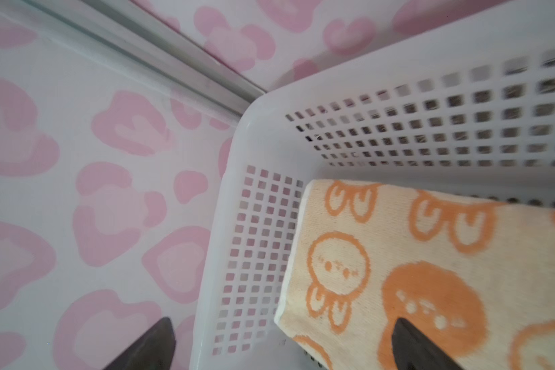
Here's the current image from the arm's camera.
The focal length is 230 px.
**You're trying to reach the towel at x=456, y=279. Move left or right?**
right

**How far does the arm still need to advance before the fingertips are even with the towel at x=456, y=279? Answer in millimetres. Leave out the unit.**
27

